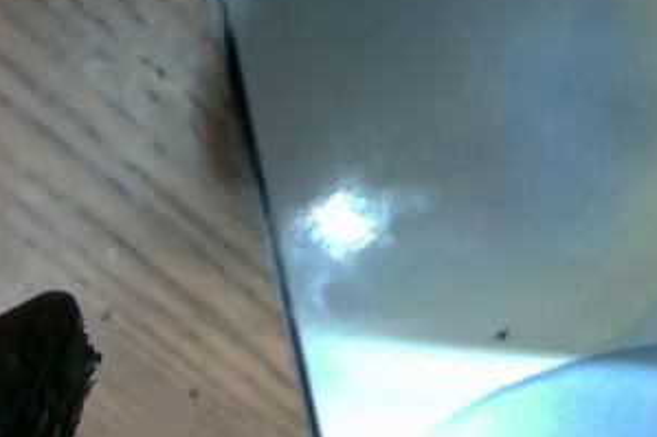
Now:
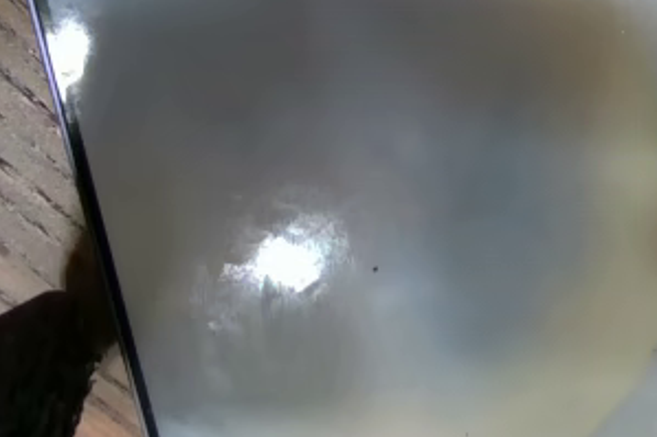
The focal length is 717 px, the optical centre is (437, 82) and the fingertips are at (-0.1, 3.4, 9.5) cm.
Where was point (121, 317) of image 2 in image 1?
[265, 204]
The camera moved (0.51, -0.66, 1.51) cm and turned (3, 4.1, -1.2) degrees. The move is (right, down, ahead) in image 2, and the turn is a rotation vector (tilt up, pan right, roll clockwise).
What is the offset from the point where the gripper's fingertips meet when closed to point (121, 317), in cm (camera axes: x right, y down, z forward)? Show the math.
Same point in image 1: (265, 204)
Lens distortion: small
Without the rotation = (265, 204) rotated by (-3, -4.1, 1.2) degrees = (205, 242)
Disparity in x = 205 − 121 = 84 px
Pixels from centre = 205 − 437 = -232 px
Depth = (focal length × move right − pixels from centre × move ahead) ÷ disparity = (717 × 0.51 − (-232) × 1.51) ÷ 84 = (365.67 − (-350.32)) ÷ 84 = 715.99 ÷ 84 = 8.5 cm
Right of the camera = (x − centre x) × depth ÷ focal length = (121 − 437) × 8.5 ÷ 717 = -3.7 cm
Down from the camera = (y − centre y) × depth ÷ focal length = (317 − 82) × 8.5 ÷ 717 = 2.8 cm
Offset = (right, down, depth) − fingertips = (-3.7, 2.8, 8.5) − (-0.1, 3.4, 9.5) = (-3.6, -0.6, -1.0) cm
Between the fingers? maybe
